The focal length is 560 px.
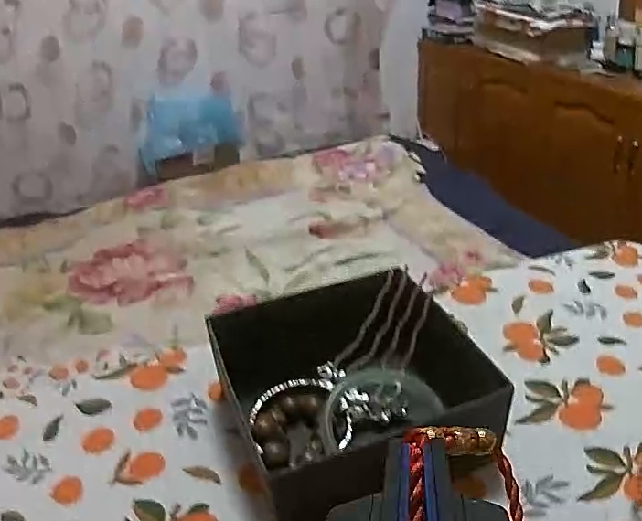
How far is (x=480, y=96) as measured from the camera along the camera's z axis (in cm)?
200.1

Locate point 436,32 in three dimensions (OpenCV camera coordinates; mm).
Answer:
(449, -962, 2183)

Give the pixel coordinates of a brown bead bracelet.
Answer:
(285, 426)

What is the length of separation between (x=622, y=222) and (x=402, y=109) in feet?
3.888

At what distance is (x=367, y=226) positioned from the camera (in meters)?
1.199

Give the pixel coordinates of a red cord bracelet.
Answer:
(417,497)

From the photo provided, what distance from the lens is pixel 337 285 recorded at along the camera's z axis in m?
0.345

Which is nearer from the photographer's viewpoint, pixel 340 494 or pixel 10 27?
pixel 340 494

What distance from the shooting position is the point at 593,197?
61.41 inches

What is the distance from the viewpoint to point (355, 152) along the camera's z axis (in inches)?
61.21

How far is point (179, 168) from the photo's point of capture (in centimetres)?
193.8

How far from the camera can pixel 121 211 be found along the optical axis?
1355 mm

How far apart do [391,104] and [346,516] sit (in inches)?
94.14

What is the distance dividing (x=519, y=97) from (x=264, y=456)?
179.1 centimetres

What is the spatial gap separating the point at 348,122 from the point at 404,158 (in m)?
0.817

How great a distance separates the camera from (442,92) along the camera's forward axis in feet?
7.351

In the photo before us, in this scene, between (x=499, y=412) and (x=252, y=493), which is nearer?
(x=499, y=412)

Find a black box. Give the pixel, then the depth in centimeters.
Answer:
[363,390], 31.4 centimeters

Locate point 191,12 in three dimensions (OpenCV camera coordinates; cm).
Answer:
(-50.7, -92.1, 192.0)

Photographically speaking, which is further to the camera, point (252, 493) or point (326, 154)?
point (326, 154)
